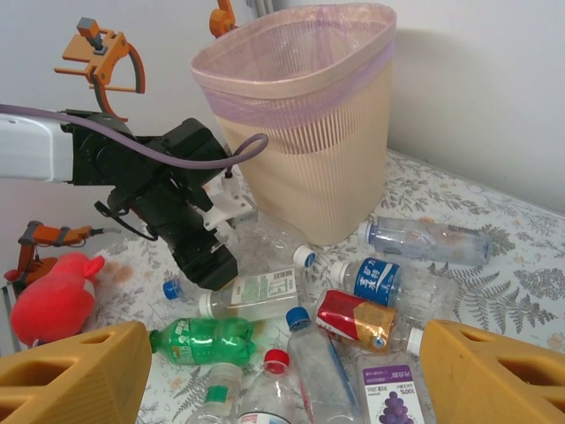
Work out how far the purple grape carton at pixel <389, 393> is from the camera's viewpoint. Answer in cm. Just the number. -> 36.9
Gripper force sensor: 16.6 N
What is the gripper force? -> 16.6 N
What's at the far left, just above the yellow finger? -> A red plush toy
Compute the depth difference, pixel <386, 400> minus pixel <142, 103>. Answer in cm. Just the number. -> -34.4
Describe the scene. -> Many plastic bottles, a can and a juice carton lie on a surface with a white floral pattern, in front of a cream bin with a pale purple liner. A black robotic gripper reaches in from the left, near a red plush toy and some orange robotic parts. Two yellow gripper fingers show at the bottom corners.
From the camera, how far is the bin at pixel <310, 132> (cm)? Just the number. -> 42.4
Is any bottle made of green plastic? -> Yes, one of the bottles is green.
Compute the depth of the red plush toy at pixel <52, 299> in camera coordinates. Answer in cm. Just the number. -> 50.4
